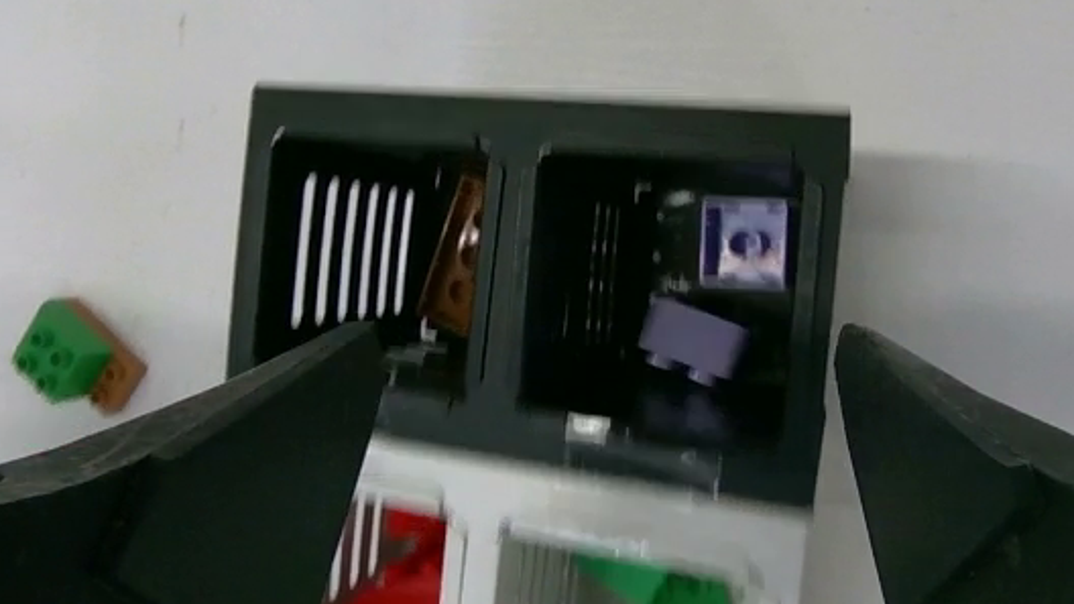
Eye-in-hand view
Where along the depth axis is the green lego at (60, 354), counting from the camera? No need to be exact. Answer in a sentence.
The distance between the lens and the green lego at (60, 354) is 40 centimetres.
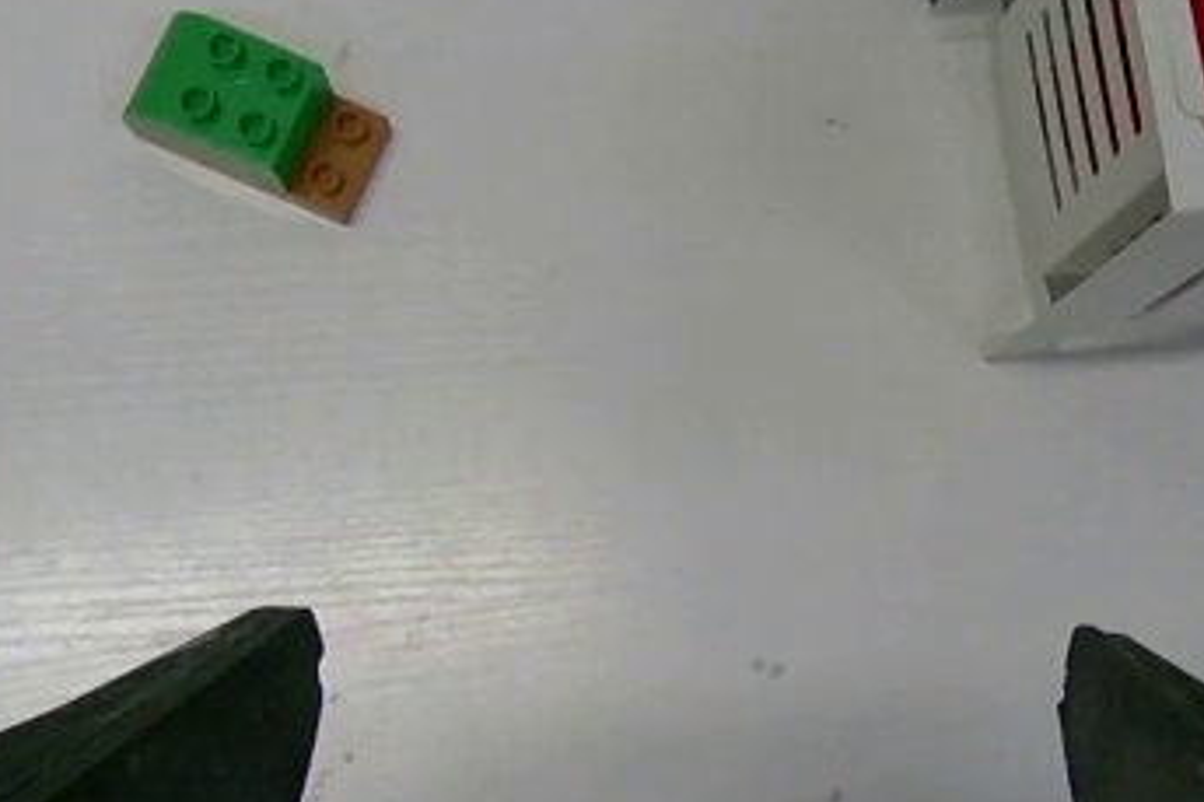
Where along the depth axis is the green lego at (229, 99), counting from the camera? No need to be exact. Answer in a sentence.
The distance between the lens and the green lego at (229, 99) is 36 centimetres.
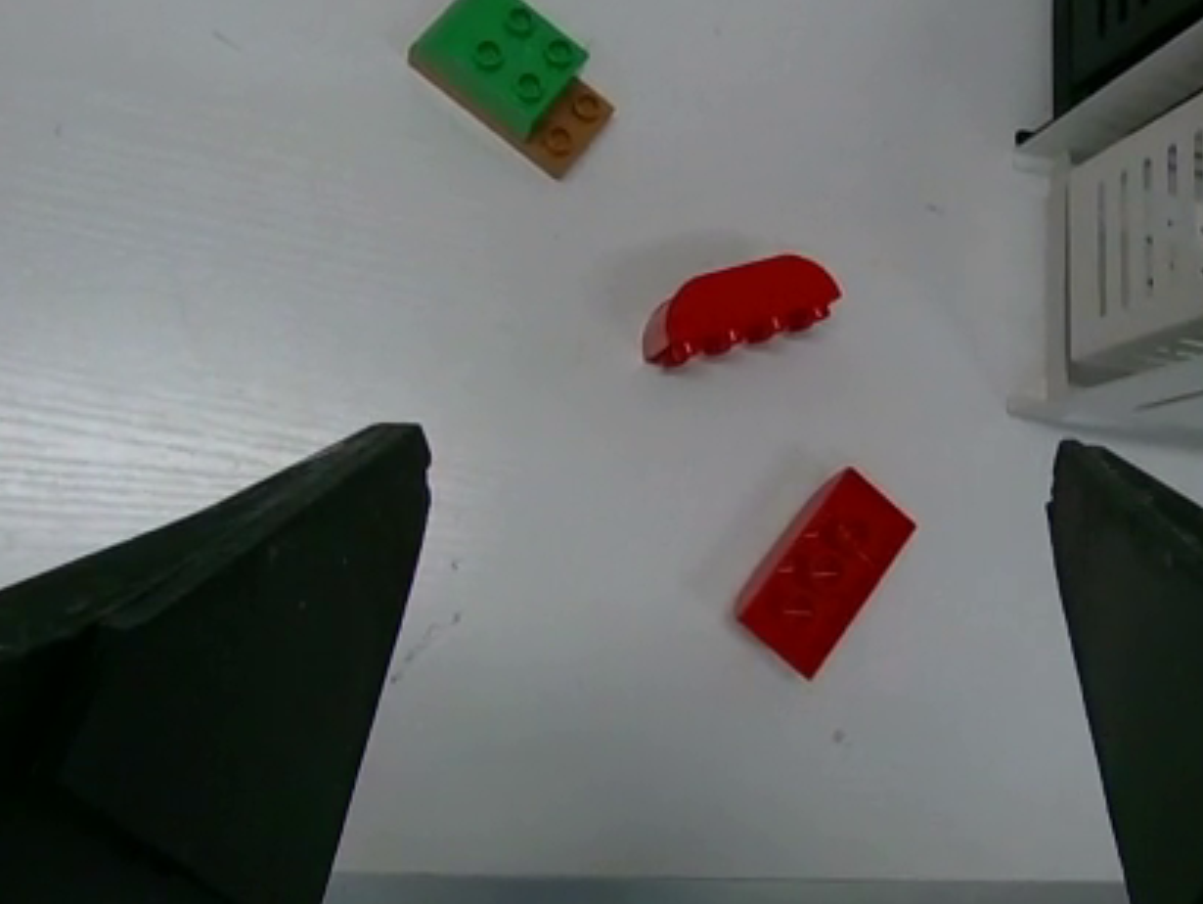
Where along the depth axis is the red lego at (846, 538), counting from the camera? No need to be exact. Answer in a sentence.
The distance between the lens and the red lego at (846, 538) is 38 centimetres.
